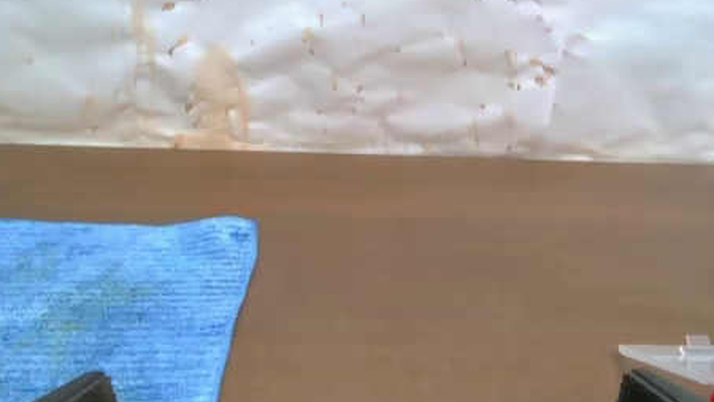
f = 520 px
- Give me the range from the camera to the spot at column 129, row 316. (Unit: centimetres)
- 35.6 cm
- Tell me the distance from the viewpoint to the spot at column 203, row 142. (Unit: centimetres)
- 62.8 cm
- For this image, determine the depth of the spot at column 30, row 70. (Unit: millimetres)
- 584 mm
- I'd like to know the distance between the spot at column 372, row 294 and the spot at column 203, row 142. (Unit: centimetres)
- 33.8 cm
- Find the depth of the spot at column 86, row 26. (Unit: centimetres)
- 56.6 cm
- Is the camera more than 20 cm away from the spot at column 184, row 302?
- Yep
